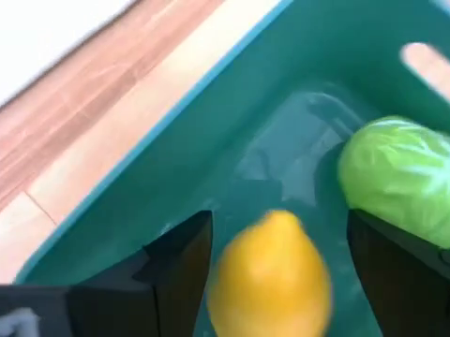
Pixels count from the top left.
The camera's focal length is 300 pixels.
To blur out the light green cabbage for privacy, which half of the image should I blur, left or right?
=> right
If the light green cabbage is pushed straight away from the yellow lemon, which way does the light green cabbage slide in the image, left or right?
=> right
